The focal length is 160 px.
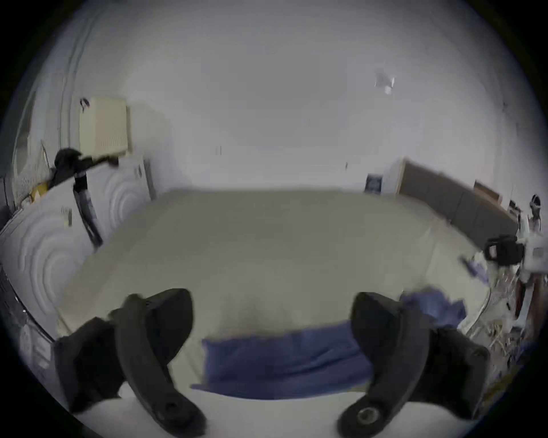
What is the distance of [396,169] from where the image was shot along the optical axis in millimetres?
1171

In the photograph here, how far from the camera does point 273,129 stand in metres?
1.015

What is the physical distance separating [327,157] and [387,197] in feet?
1.871

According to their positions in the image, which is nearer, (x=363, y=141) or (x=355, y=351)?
(x=355, y=351)

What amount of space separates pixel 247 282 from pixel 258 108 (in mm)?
1070

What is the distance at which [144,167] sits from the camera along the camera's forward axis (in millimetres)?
921

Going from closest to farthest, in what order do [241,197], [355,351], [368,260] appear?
[355,351], [368,260], [241,197]

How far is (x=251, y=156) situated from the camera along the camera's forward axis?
3.578 ft

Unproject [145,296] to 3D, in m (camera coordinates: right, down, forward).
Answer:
(-0.349, 0.208, 0.312)

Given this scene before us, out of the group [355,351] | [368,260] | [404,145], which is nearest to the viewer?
[355,351]

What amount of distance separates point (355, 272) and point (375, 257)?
0.416ft

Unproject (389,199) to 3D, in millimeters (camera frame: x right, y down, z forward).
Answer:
(861, -150, 1013)

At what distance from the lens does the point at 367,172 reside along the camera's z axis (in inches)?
46.66

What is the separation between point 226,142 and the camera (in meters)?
1.031

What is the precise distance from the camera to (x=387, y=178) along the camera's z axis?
121.1 cm

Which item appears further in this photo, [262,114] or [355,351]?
[262,114]

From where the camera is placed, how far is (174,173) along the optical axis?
109.9 cm

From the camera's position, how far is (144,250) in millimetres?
470

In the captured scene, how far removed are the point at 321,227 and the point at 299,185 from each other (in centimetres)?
62.3

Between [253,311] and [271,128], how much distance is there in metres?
1.083

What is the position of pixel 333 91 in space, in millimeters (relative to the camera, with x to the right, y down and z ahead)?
(432, -940, 885)

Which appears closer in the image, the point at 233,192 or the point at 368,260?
the point at 368,260

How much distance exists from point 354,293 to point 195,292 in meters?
0.414
